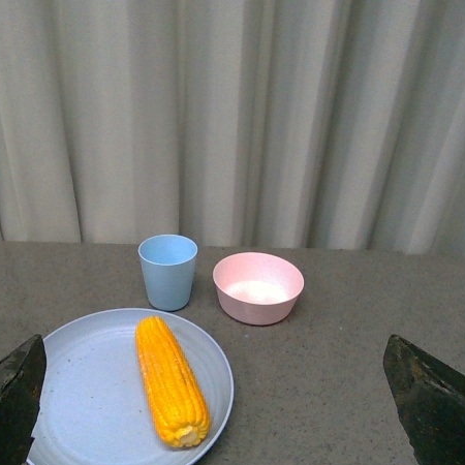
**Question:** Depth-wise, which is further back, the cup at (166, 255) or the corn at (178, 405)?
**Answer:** The cup.

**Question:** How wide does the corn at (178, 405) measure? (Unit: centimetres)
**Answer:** 4.9 cm.

